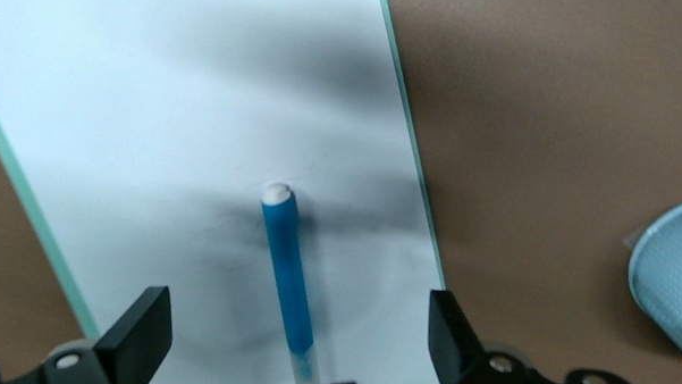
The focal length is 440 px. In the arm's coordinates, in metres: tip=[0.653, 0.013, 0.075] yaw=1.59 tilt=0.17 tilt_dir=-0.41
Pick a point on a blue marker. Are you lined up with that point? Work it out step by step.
Blue marker: at (278, 198)
Spot straight below the gripper: (321, 214)
Offset right in the image ≈ -0.021 m
Offset up in the image ≈ 0.012 m
Image right, in the arm's axes = (cos(yaw), sin(yaw)) = (cos(1.59), sin(1.59)) = (-0.019, 1.000)
Image up, in the arm's axes = (-sin(yaw), cos(yaw)) = (-1.000, -0.019)
Move = offset right × image right + offset up × image up = -0.021 × (-0.019, 1.000) + 0.012 × (-1.000, -0.019) = (-0.012, -0.021) m
Target = tip + move = (0.653, 0.013) + (-0.012, -0.021) = (0.641, -0.008) m
Length of the move = √((-0.012)² + (-0.021)²) = 0.024 m
Lined up (within 0.02 m)? 0.024 ≥ 0.02, so no
